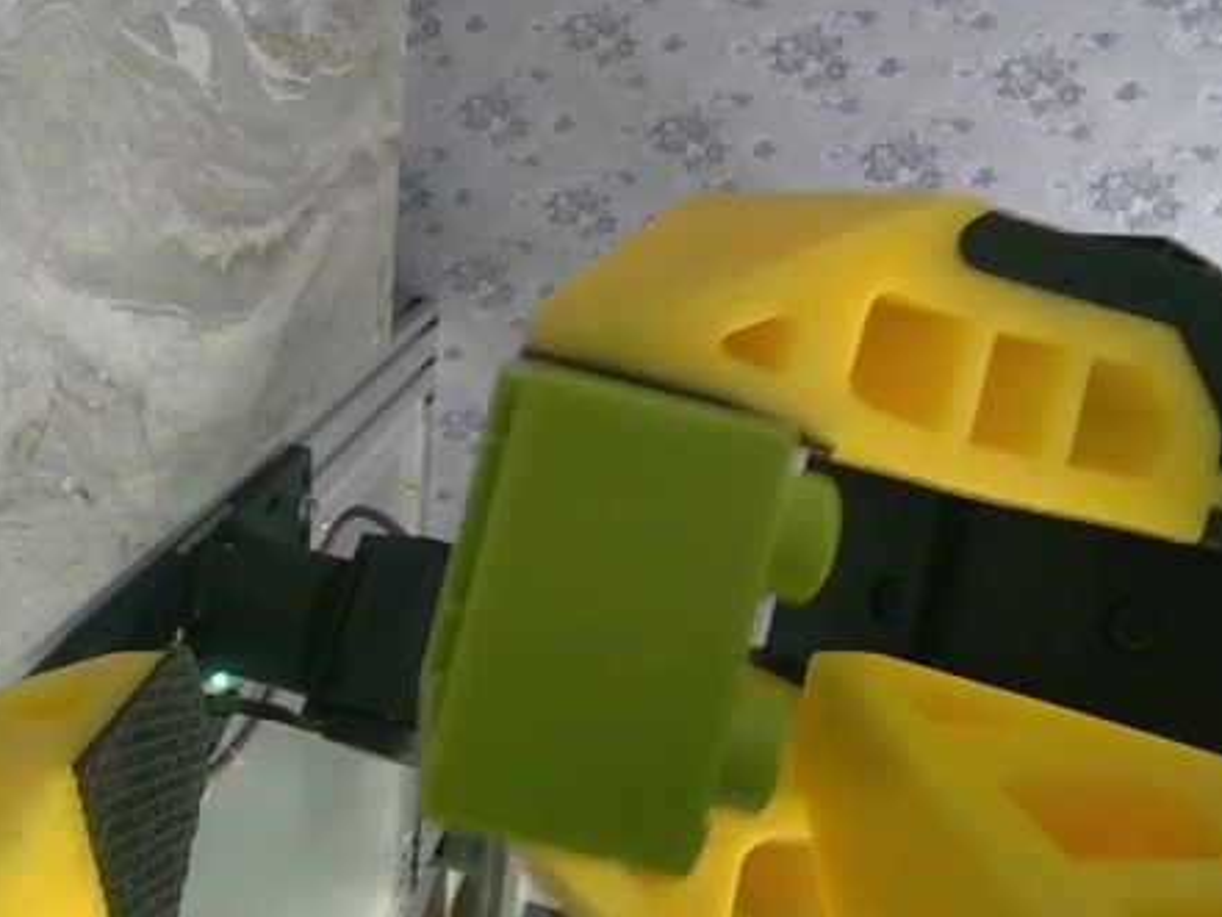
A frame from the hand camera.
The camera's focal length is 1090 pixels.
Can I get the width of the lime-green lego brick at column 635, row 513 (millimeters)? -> It measures about 21 mm.
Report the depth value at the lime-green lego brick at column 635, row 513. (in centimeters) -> I'd say 7.3 cm.
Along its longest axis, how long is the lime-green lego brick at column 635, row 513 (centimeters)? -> I'd guess 3.2 cm.
